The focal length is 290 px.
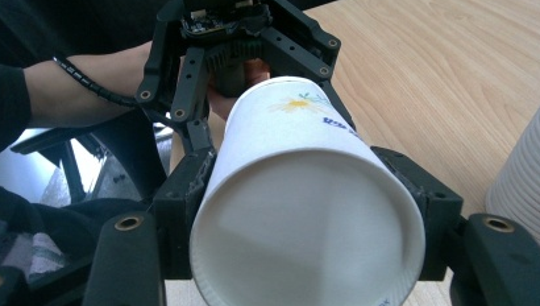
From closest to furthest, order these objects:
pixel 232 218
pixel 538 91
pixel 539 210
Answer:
pixel 232 218 < pixel 539 210 < pixel 538 91

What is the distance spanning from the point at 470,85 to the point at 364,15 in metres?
0.21

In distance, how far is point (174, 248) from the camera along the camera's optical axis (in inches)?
2.77

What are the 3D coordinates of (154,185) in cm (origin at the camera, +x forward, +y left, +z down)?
(55.1, 22.3, 6.2)

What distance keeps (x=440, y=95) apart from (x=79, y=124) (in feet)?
1.43

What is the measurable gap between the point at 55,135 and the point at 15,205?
0.16 metres

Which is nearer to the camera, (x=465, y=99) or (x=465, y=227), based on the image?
(x=465, y=227)

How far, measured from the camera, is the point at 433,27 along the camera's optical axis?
1.237ft

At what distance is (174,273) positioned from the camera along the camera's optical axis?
0.07 m

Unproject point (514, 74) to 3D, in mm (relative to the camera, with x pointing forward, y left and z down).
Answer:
(290, -247, -79)

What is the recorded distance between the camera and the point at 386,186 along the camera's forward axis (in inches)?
2.53

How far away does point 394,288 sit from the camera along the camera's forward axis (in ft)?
0.23

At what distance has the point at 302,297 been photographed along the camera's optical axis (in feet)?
0.24

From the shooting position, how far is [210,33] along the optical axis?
0.17 meters

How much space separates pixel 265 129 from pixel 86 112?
36.9 centimetres

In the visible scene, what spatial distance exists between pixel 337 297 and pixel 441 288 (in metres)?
0.15

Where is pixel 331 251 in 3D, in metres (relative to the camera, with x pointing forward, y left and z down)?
(0.069, -0.015, 0.024)

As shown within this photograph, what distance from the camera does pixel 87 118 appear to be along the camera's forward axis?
1.196 feet

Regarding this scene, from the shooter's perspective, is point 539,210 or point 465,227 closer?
point 465,227

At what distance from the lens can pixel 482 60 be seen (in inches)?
12.35

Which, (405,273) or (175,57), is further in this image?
(175,57)

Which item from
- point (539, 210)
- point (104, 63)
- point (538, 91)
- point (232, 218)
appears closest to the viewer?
point (232, 218)
